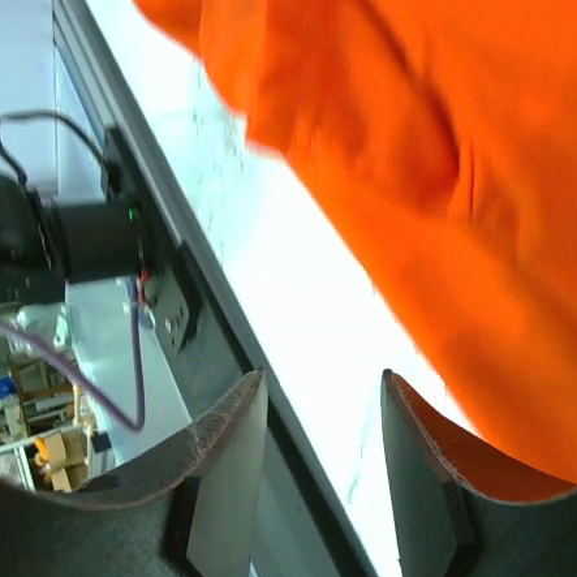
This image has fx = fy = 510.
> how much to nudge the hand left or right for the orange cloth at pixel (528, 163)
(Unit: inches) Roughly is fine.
2 inches to the right.
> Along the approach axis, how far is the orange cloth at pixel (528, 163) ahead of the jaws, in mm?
I'd say 36 millimeters.
